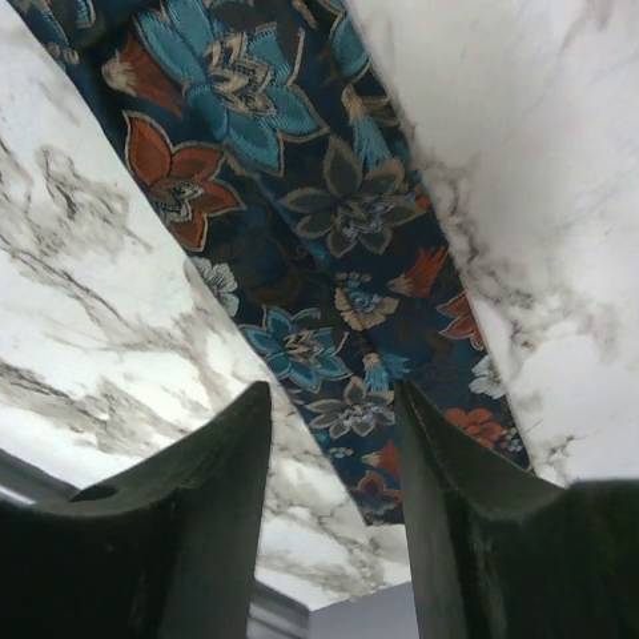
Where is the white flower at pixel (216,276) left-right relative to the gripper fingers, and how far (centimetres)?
3.3 centimetres left to line up with the white flower at pixel (216,276).
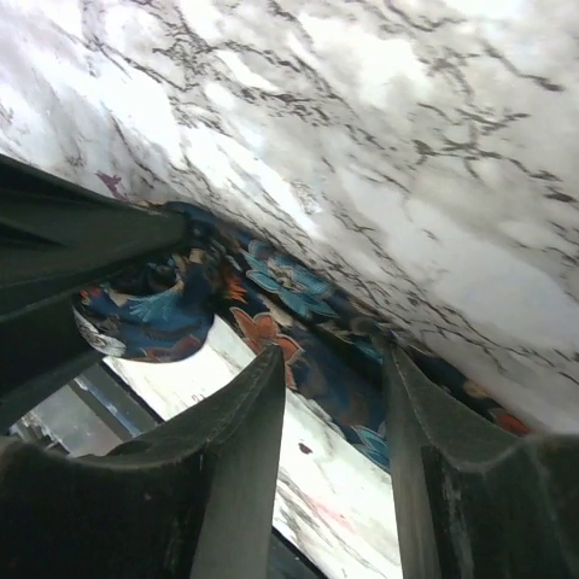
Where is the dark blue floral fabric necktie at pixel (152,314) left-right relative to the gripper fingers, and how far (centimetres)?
5.8 centimetres left to line up with the dark blue floral fabric necktie at pixel (152,314).
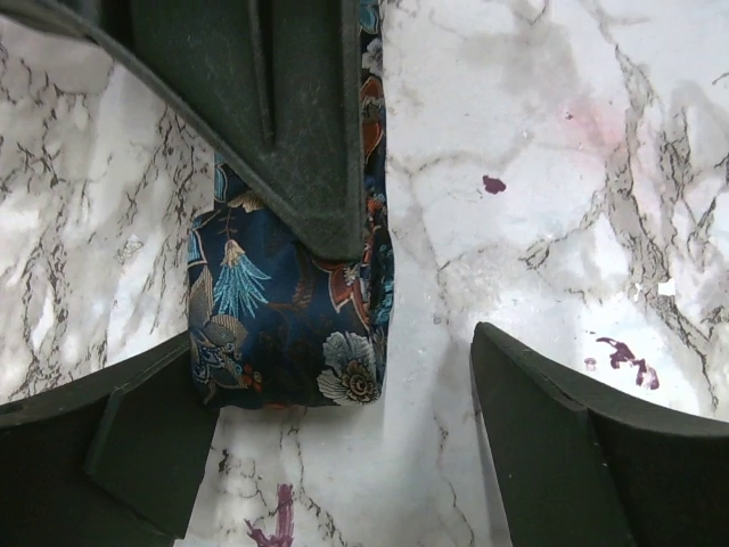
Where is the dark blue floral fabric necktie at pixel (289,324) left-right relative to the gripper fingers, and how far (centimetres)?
1.3 centimetres left to line up with the dark blue floral fabric necktie at pixel (289,324).
